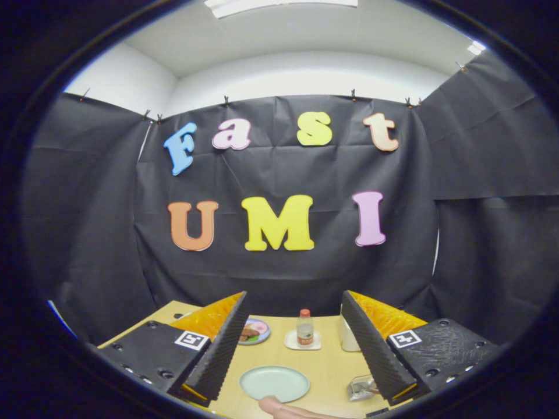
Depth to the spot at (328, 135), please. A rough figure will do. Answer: Looks like 87 centimetres.
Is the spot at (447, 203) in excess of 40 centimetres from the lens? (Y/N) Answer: Y
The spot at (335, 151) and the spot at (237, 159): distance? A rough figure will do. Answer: roughly 49 centimetres
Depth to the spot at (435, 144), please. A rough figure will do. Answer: I'd say 67 centimetres.
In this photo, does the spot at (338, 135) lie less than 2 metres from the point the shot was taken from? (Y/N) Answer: Y
